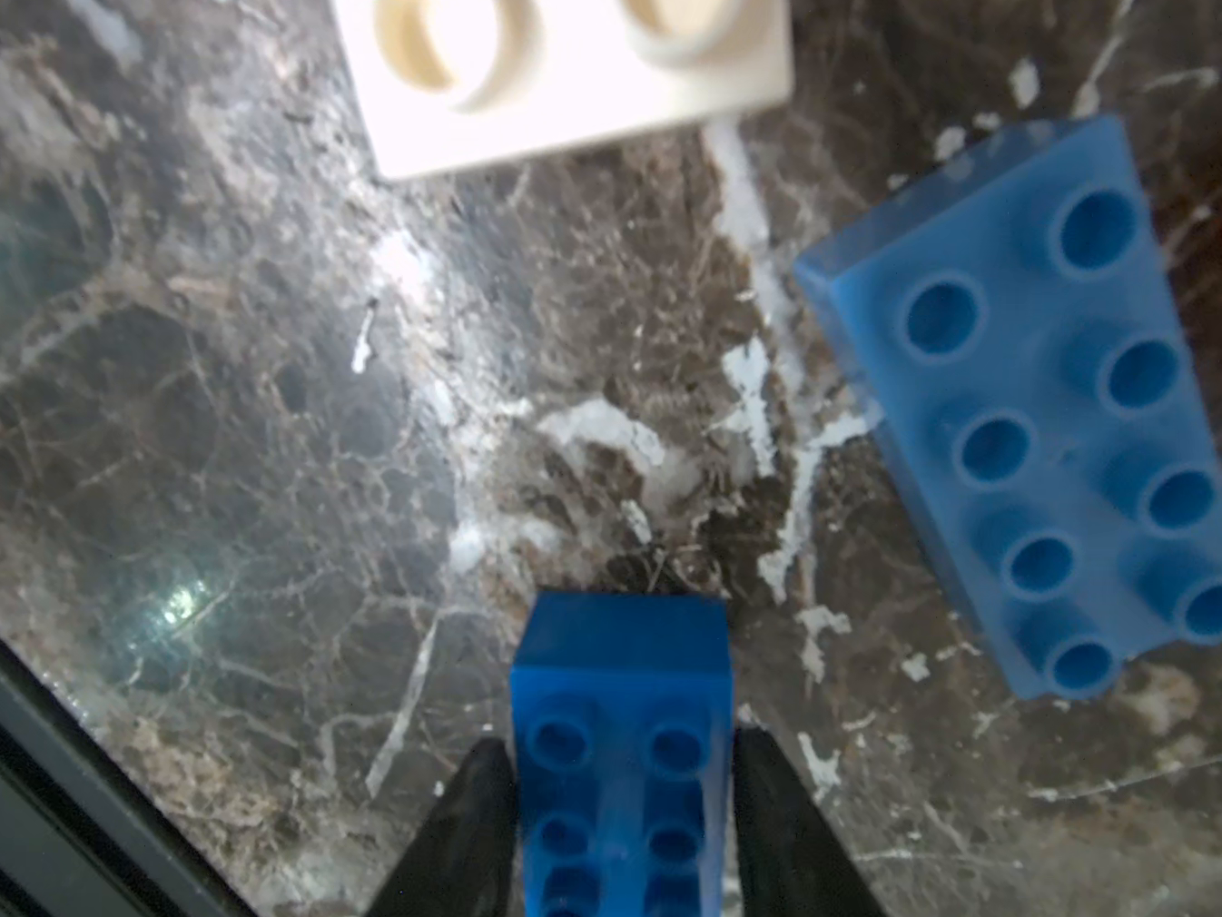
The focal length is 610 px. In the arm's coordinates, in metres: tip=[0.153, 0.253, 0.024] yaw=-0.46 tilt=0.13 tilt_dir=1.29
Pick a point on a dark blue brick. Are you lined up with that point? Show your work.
Dark blue brick: at (622, 784)
Where the gripper would land: (626, 770)
Offset right in the image ≈ -0.001 m
Offset up in the image ≈ 0.004 m
Image right, in the arm's axes = (cos(yaw), sin(yaw)) = (cos(-0.46), sin(-0.46)) = (0.896, -0.444)
Image up, in the arm's axes = (-sin(yaw), cos(yaw)) = (0.444, 0.896)
Move = offset right × image right + offset up × image up = -0.001 × (0.896, -0.444) + 0.004 × (0.444, 0.896) = (0.001, 0.004) m
New position = tip + move = (0.153, 0.253) + (0.001, 0.004) = (0.154, 0.257) m
Length of the move = √(0.001² + 0.004²) = 0.004 m
Lined up (within 0.02 m)? 0.004 < 0.02, so yes
